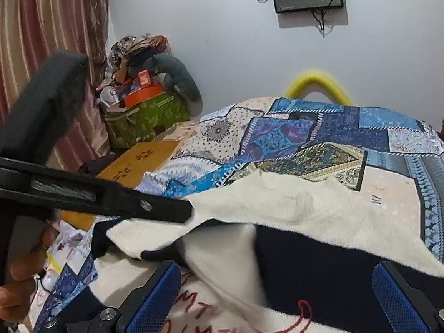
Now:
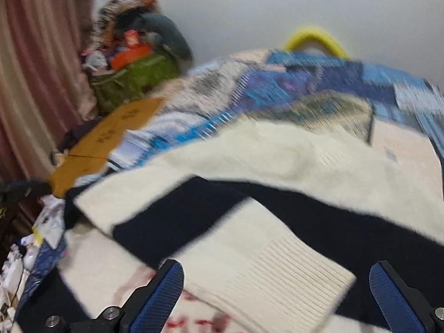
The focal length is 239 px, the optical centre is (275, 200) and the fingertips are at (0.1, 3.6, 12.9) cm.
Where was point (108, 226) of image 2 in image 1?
[138, 256]
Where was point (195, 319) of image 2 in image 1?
[219, 328]
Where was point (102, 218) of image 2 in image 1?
[133, 249]
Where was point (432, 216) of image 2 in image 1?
[408, 249]
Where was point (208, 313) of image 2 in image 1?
[229, 324]
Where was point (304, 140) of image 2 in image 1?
[303, 189]
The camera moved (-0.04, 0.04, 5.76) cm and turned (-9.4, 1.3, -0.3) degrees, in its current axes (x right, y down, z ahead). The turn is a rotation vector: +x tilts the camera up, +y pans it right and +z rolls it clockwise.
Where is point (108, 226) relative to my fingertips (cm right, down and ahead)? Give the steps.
In image 1: (138, 256)
Lens distortion: too large to triangulate
Depth by eye ≈ 21.2 cm
Right of the camera ≈ -18.2 cm
Down from the camera ≈ 2.8 cm
Offset = (right, down, depth) − fingertips = (-18.2, 2.8, 21.2) − (0.1, 3.6, 12.9) = (-18.3, -0.8, 8.3) cm
Between the fingers? no
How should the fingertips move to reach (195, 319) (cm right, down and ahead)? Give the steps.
In image 1: (219, 328)
Lens distortion: too large to triangulate
Depth by eye ≈ 14.2 cm
Right of the camera ≈ -5.5 cm
Down from the camera ≈ 8.2 cm
Offset = (right, down, depth) − fingertips = (-5.5, 8.2, 14.2) − (0.1, 3.6, 12.9) = (-5.6, 4.6, 1.3) cm
Between the fingers? no
